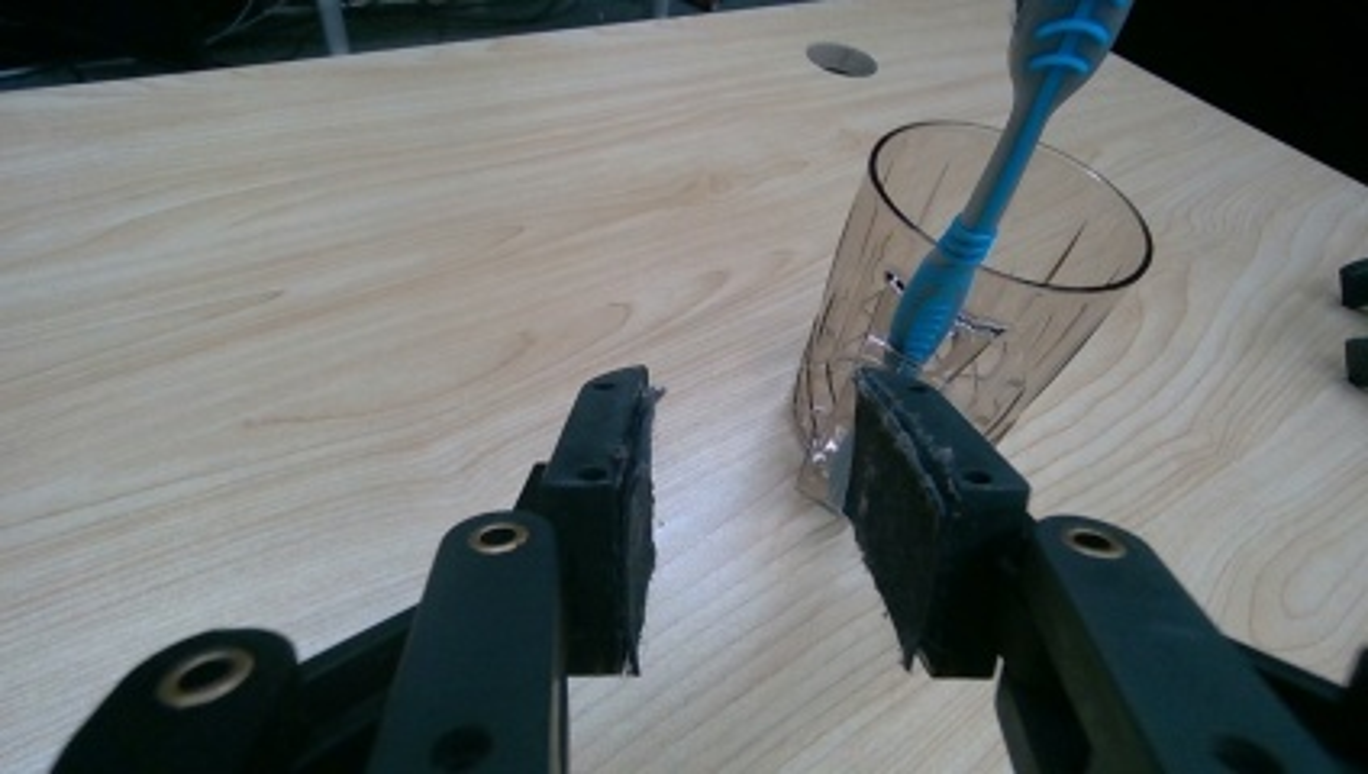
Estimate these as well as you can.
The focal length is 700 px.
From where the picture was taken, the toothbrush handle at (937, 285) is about 0.144 metres away.
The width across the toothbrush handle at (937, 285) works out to 0.011 metres.
